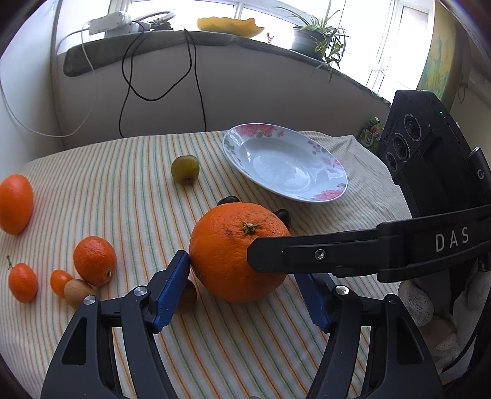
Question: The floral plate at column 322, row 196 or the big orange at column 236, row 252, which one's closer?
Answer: The big orange, I think.

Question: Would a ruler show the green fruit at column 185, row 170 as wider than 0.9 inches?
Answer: yep

